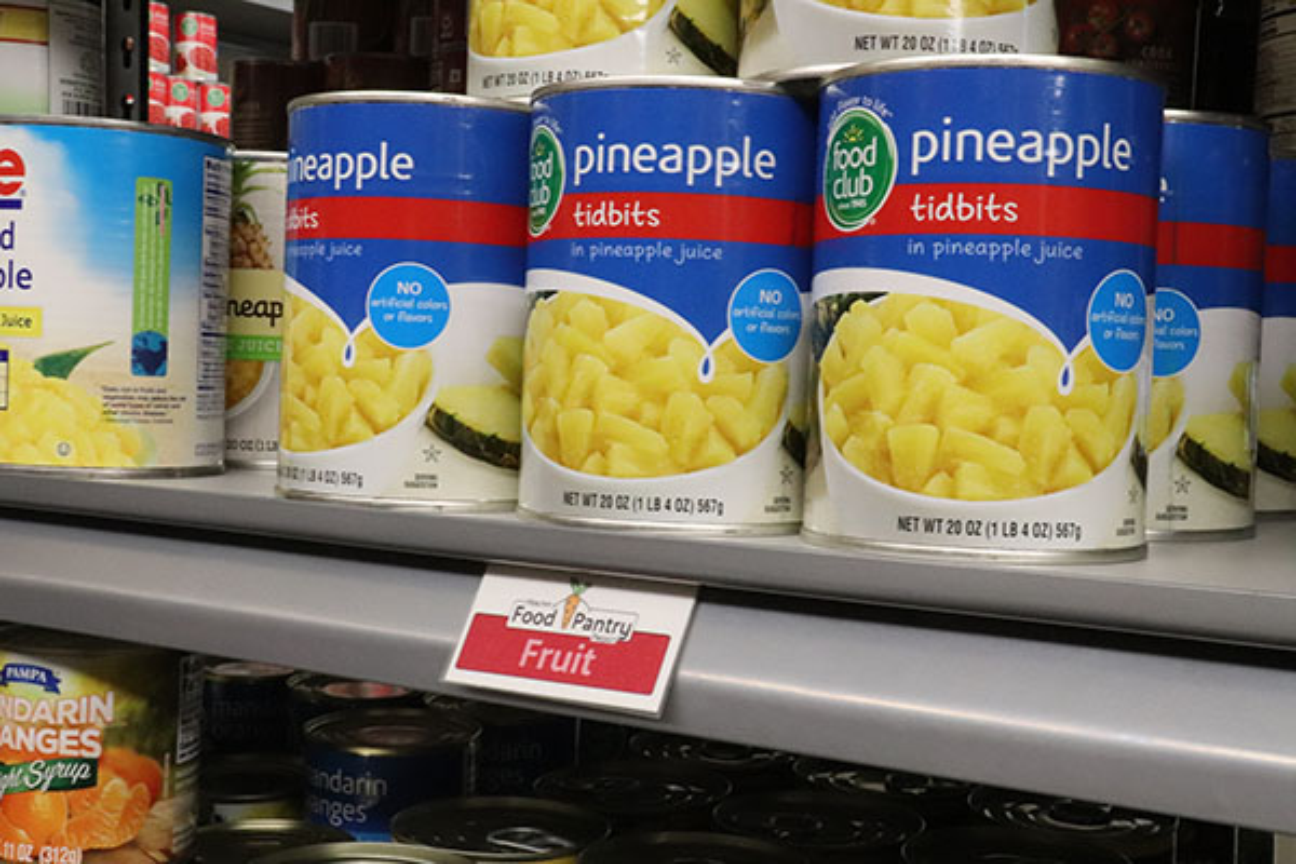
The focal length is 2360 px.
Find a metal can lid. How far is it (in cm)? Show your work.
Pixel: (996, 63)
Edges: (828, 76), (1161, 85)
Size in pixels = √((1161 - 828)² + (85 - 76)²) = 333 px
True size ≈ 8.1 cm
Distance from the camera = focal length · true size / size in pixels = 2360 · 8.1 / 333 = 57.4 cm
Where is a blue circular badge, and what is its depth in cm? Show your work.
Pixel: (1119, 320)
Edges: (1117, 370), (1119, 271)
Size in pixels = √((1119 - 1117)² + (370 - 271)²) = 99 px
True size ≈ 2.5 cm
Distance from the camera = focal length · true size / size in pixels = 2360 · 2.5 / 99 = 59.6 cm
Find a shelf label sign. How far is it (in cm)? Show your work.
Pixel: (573, 638)
Edges: (461, 636), (681, 640)
Size in pixels = √((681 - 461)² + (640 - 636)²) = 220 px
True size ≈ 5.8 cm
Distance from the camera = focal length · true size / size in pixels = 2360 · 5.8 / 220 = 62.2 cm
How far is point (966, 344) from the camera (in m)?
0.575
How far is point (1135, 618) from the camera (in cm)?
54.5
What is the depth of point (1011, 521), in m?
0.571
